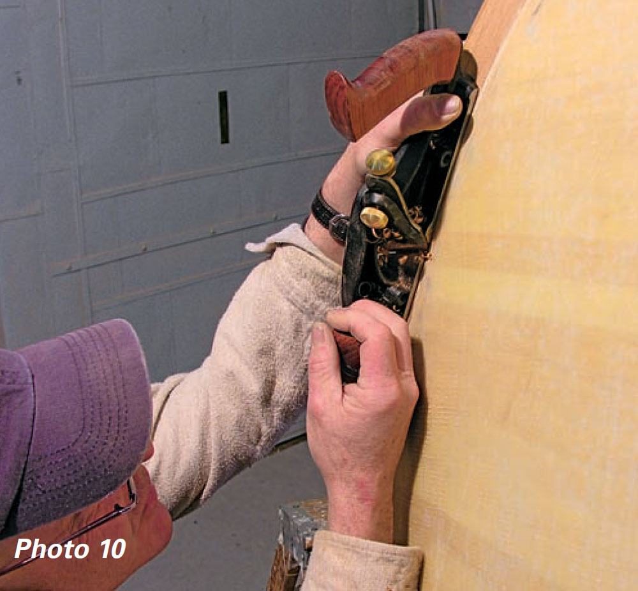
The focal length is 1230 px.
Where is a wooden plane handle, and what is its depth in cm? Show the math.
Position in the image: (391, 81)
Edge pixels: (330, 118), (460, 37)
Apparent size = √((460 - 330)² + (118 - 37)²) = 153 px
Physical size ≈ 12.5 cm
Distance = focal length × physical size / apparent size = 1230 × 12.5 / 153 = 100.5 cm
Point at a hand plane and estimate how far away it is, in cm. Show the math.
Position in the image: (397, 175)
Edge pixels: (353, 379), (420, 34)
Apparent size = √((420 - 353)² + (379 - 34)²) = 351 px
Physical size ≈ 30.1 cm
Distance = focal length × physical size / apparent size = 1230 × 30.1 / 351 = 105.5 cm
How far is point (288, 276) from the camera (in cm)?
135.6
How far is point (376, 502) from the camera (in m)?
1.079
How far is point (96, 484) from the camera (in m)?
1.091
